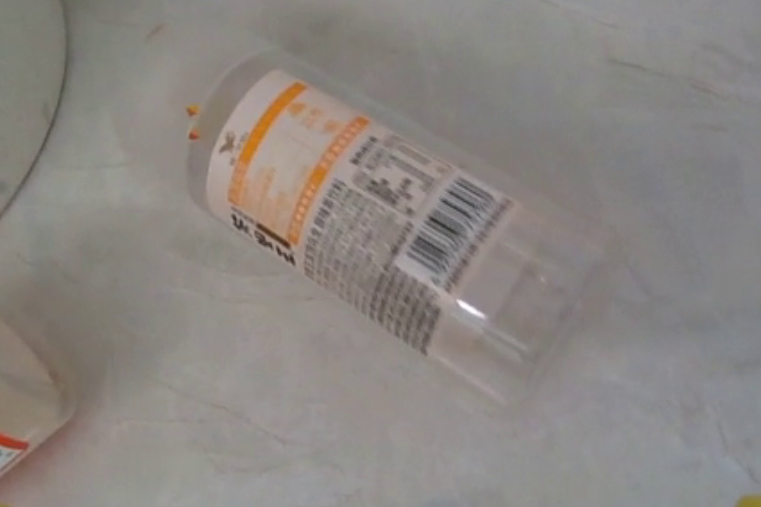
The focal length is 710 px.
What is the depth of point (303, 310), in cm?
23.6
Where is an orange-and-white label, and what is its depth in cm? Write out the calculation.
Position in the image: (355, 206)
Edges: (305, 273), (389, 129)
Size in pixels = sqrt((389 - 305)**2 + (273 - 129)**2) = 167 px
Physical size ~ 4.6 cm
Distance from the camera = focal length * physical size / size in pixels = 710 * 4.6 / 167 = 19.6 cm
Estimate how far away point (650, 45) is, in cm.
24.8
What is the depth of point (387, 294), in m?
0.18
